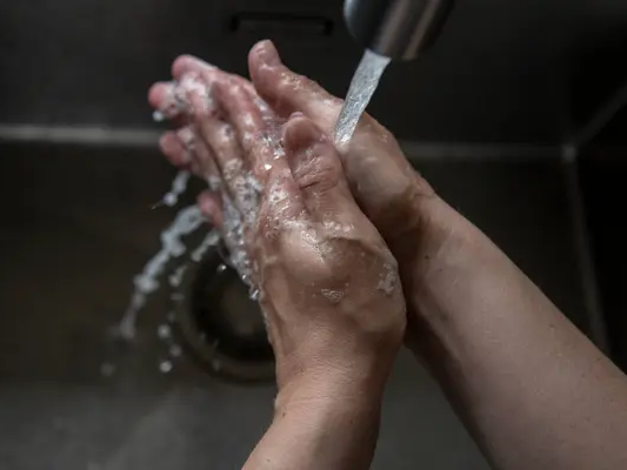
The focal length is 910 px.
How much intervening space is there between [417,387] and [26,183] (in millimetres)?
470

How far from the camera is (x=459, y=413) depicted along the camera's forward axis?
684 mm

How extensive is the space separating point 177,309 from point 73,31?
0.30 m

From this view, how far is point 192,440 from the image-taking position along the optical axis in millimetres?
897

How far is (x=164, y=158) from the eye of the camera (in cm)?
100

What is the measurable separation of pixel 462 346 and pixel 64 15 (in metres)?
0.48

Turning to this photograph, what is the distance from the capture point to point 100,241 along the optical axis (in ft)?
3.15

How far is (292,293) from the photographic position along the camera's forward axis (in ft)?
2.11

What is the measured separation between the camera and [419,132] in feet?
3.39

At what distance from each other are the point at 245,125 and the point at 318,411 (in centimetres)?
29

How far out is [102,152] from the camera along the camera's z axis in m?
0.99

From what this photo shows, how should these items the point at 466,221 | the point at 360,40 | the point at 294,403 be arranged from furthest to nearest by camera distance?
1. the point at 466,221
2. the point at 294,403
3. the point at 360,40

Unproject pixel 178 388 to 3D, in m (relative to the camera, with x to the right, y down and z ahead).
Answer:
(-0.14, 0.16, 0.92)

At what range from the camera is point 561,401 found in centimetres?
62

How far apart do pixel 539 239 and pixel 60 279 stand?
0.53 meters

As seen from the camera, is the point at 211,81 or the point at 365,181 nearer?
the point at 365,181

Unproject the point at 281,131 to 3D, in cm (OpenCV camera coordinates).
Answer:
(-3, -9, 74)

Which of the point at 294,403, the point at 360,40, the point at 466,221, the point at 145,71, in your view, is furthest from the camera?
the point at 145,71

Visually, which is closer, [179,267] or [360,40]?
[360,40]

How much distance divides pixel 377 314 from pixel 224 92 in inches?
11.0

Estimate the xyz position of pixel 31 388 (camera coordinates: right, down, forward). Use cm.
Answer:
(-28, 15, 89)

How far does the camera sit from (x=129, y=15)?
0.84m
